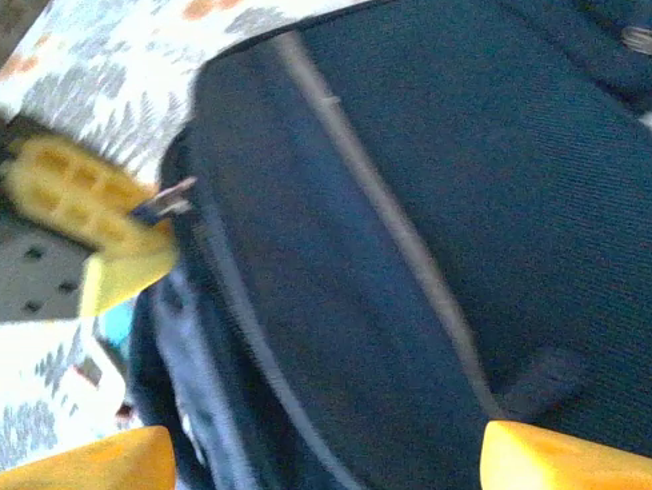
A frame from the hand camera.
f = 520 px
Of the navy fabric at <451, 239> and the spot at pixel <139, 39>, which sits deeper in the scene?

The spot at pixel <139, 39> is farther.

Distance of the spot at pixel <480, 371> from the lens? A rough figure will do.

It's roughly 149 millimeters from the lens.

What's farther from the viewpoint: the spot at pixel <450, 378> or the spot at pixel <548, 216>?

I'd go with the spot at pixel <548, 216>.

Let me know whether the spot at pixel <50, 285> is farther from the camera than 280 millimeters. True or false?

false

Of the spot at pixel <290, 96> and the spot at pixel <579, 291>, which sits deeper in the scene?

The spot at pixel <290, 96> is further away.

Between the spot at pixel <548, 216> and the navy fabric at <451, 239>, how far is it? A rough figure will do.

35 millimeters

